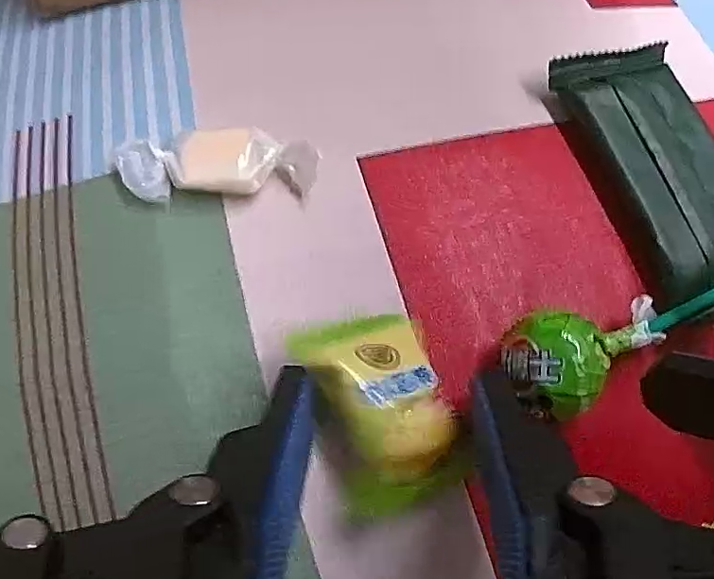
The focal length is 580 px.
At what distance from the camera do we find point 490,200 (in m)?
0.15

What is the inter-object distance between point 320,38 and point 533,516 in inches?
5.90

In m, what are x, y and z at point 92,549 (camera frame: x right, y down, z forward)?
(-0.039, 0.039, 0.074)

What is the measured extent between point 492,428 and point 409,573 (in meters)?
0.04

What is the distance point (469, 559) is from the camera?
0.12m

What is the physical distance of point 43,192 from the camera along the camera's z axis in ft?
0.48

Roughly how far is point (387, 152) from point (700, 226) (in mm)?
93

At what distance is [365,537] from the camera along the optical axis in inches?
4.81

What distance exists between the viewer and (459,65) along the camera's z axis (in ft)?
0.56

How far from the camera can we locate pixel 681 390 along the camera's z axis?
0.10 meters

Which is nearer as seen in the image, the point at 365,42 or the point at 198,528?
the point at 198,528

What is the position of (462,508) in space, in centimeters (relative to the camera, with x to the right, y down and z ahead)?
(2.4, 5.1, 12.6)

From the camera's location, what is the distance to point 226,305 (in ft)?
0.46

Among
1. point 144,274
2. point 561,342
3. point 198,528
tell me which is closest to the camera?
point 198,528

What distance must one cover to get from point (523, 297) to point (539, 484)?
0.07 m

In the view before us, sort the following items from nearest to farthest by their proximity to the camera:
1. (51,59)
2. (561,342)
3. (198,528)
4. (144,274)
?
(198,528) < (561,342) < (144,274) < (51,59)

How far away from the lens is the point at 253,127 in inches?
6.17

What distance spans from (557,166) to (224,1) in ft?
0.40

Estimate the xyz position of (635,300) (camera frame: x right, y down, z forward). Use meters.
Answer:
(0.069, 0.004, 0.134)

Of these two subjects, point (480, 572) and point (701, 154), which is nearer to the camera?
point (480, 572)

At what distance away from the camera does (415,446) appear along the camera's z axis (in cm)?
11.6

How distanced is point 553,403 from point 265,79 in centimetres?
12.0
